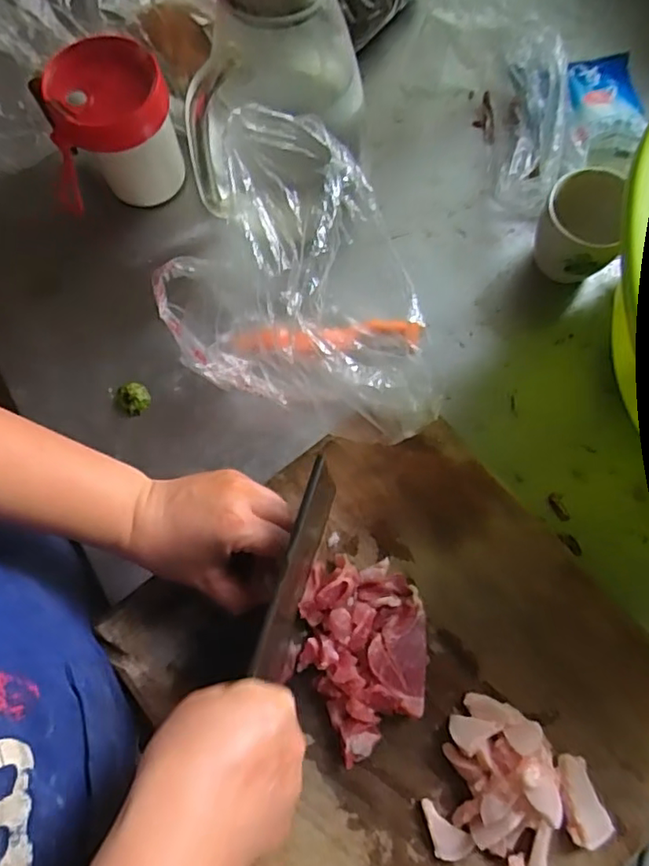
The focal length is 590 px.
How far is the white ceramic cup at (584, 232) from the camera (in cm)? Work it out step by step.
Endpoints: (579, 169), (579, 282)
True size ≈ 10.0 cm
Apparent size = 282 - 169 = 113 px
Distance = focal length · true size / apparent size = 590 · 10.0 / 113 = 52.2 cm
